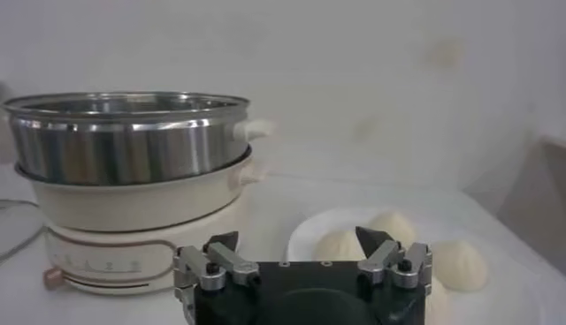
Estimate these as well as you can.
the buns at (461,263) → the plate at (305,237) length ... 213 millimetres
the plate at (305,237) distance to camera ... 454 millimetres
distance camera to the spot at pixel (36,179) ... 293 millimetres
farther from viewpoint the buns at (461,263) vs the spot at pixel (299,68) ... the spot at pixel (299,68)
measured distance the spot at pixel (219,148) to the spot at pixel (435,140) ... 544 millimetres
